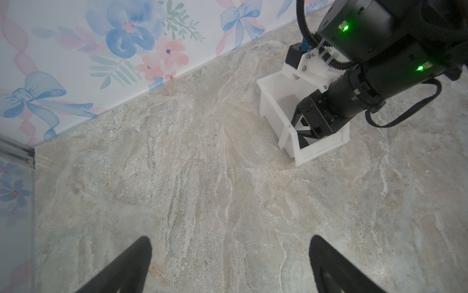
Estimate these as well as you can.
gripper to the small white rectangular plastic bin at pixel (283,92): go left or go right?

Right.

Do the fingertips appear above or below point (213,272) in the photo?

Above.

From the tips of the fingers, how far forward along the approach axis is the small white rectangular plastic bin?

Approx. 13.3 inches.

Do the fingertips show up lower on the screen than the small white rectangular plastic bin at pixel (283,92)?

Yes.

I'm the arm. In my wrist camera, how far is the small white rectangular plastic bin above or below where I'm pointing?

0.8 inches up.

